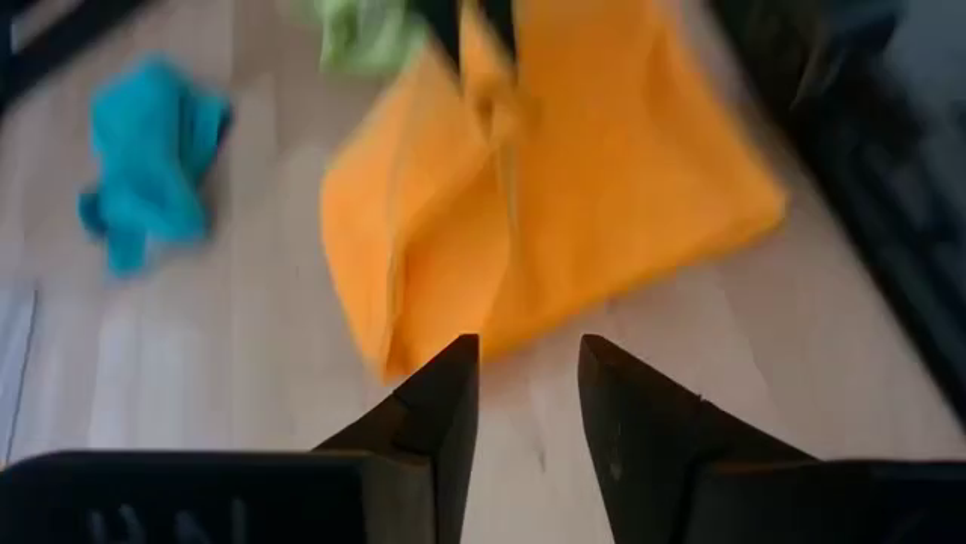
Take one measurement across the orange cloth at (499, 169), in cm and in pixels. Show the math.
Real span: about 21.5 cm
Endpoints: (325, 249), (706, 75)
Apparent span = sqrt((706 - 325)^2 + (249 - 75)^2) = 419 px
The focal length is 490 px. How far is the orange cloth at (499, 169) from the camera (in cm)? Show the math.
Depth = focal length * real span / apparent span = 490 * 21.5 / 419 = 25.1 cm
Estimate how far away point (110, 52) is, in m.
0.551
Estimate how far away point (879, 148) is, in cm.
19.4
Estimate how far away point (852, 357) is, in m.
0.180
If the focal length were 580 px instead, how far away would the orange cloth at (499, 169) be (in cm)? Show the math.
Depth = focal length * real span / apparent span = 580 * 21.5 / 419 = 29.8 cm
